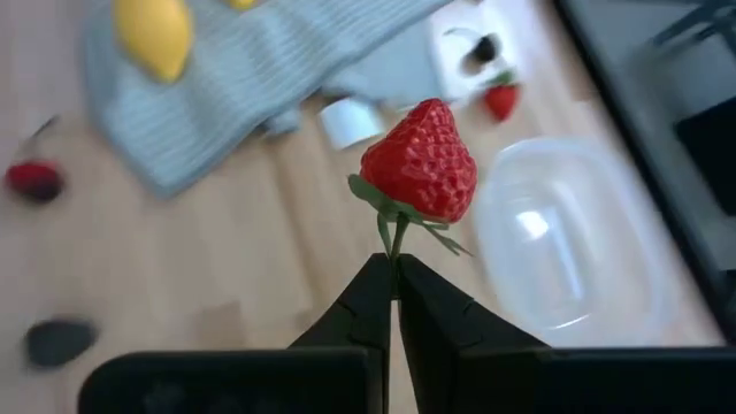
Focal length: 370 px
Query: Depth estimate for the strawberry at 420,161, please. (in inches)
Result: The estimated depth of the strawberry at 420,161 from the camera is 4.5 inches.
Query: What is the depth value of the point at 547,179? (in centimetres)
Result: The camera is separated from the point at 547,179 by 36.4 centimetres.
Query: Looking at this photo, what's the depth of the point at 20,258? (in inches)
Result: From where the picture was taken, the point at 20,258 is about 7.9 inches away.
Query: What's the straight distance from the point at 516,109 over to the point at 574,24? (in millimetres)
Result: A string stretched from the point at 516,109 to the point at 574,24 would measure 180 millimetres.
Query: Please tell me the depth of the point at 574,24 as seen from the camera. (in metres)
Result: In this image, the depth of the point at 574,24 is roughly 0.468 metres.
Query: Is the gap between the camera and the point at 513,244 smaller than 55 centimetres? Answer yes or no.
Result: yes
